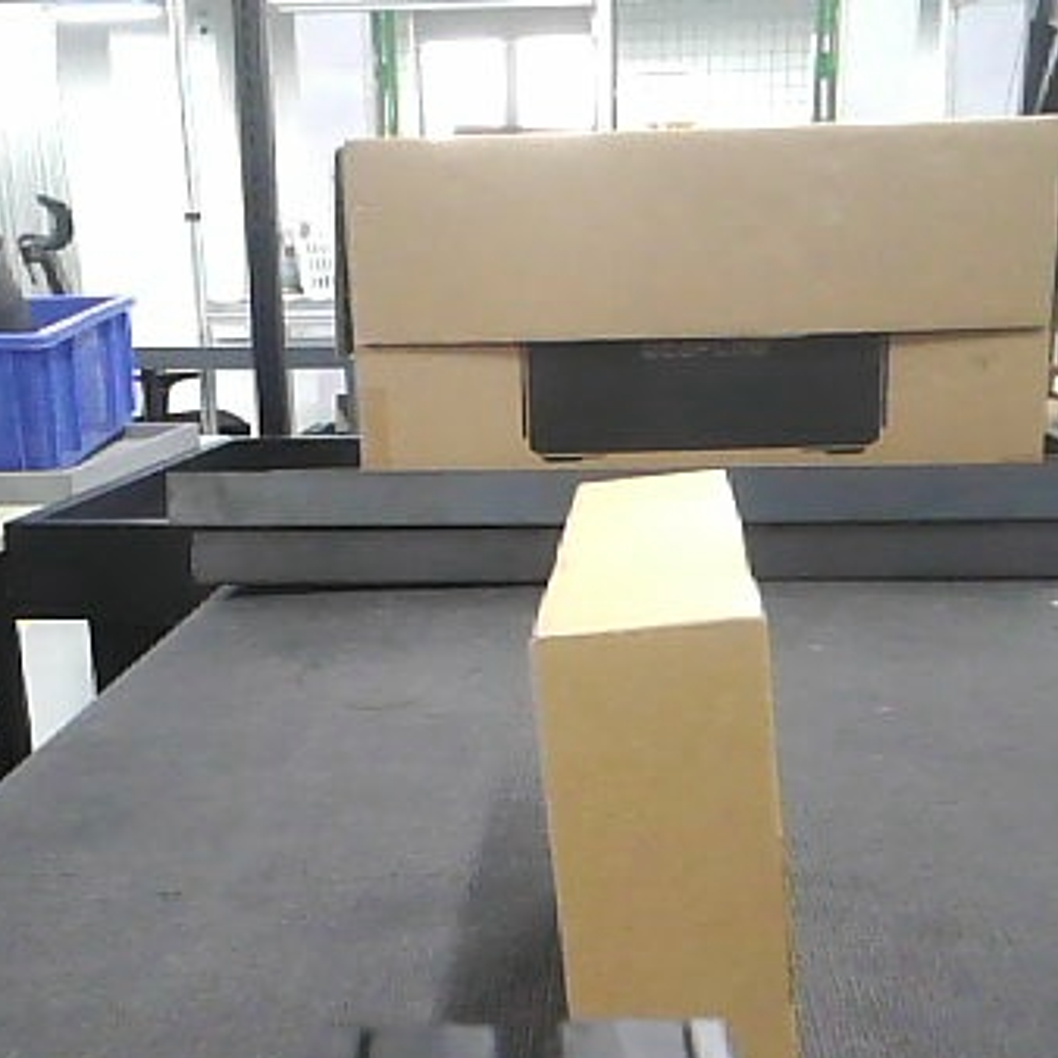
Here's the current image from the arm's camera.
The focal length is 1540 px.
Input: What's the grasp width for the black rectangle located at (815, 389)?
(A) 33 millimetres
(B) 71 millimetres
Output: B
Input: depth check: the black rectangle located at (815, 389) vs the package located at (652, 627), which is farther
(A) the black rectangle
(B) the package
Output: A
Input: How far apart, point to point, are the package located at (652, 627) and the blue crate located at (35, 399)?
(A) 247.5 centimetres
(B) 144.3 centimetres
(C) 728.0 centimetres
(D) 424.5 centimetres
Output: B
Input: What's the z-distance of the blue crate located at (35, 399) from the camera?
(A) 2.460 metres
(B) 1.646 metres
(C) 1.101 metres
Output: B
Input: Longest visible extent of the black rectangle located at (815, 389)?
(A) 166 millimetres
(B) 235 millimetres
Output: B
